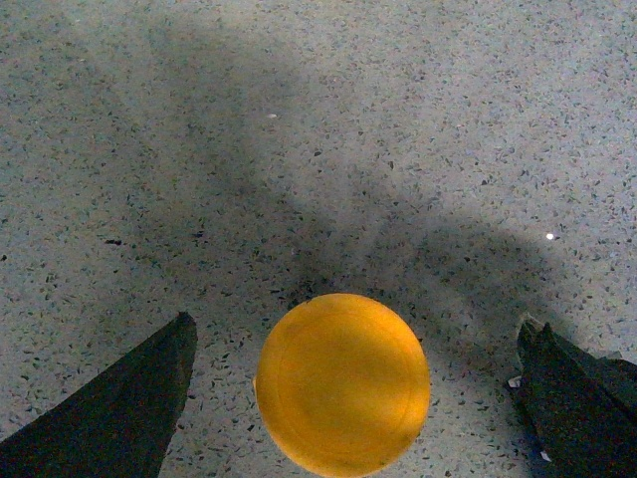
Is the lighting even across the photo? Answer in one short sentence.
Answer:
No, soft shadows darken the middle of the surface while other parts are brighter.
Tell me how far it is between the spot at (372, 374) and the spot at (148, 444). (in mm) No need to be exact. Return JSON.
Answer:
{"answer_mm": 47}
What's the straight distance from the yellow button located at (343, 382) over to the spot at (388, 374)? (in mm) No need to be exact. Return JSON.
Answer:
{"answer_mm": 9}
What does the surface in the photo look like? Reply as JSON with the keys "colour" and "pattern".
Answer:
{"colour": "grey", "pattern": "speckled"}
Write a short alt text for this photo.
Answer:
Round orange object on speckled grey surface
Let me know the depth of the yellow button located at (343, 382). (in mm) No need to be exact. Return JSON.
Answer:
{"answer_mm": 82}
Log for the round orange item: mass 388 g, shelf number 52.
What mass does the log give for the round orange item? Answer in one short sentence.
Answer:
The log gives its mass as 388 g.
